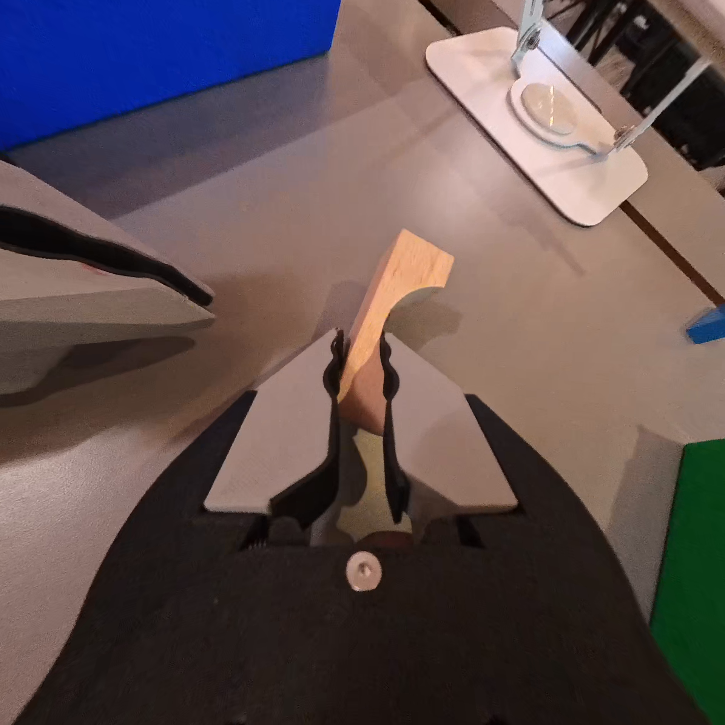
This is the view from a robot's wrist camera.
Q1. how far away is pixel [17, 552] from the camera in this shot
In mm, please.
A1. 113 mm

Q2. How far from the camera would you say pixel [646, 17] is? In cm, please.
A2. 208.0 cm

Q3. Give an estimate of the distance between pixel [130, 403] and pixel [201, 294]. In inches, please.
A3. 2.4 in

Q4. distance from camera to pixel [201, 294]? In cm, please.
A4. 12.8 cm

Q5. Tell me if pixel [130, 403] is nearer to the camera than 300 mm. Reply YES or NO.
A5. YES

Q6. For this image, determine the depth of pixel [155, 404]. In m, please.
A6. 0.140 m

